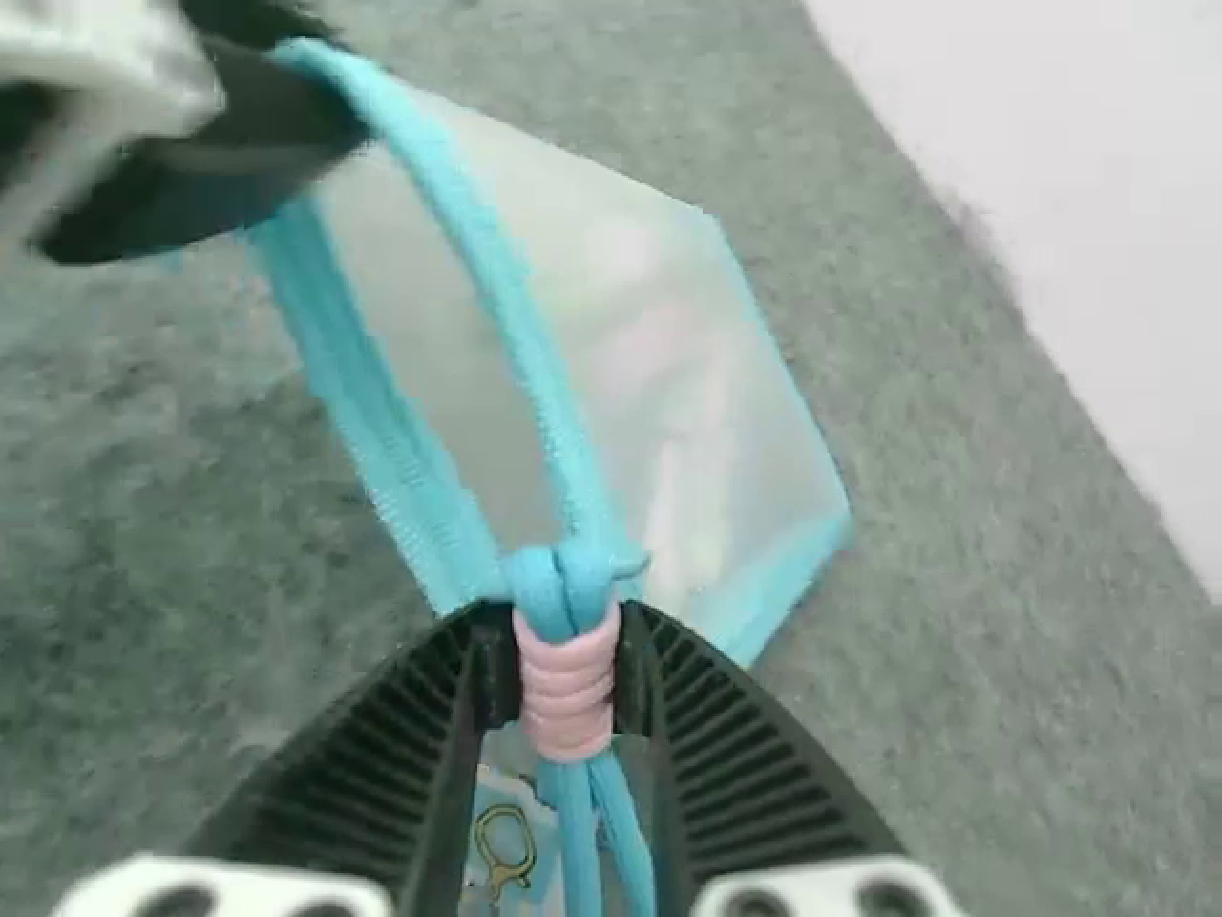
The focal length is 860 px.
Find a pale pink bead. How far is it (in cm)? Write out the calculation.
Pixel: (568, 698)
Edges: (524, 688), (614, 681)
Size in the image = √((614 - 524)² + (688 - 681)²) = 90 px
Actual size ≈ 1.3 cm
Distance = focal length · actual size / size in the image = 860 · 1.3 / 90 = 12.4 cm
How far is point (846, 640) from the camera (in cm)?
29.8
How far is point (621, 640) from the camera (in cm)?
12.2
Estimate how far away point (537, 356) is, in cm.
12.6
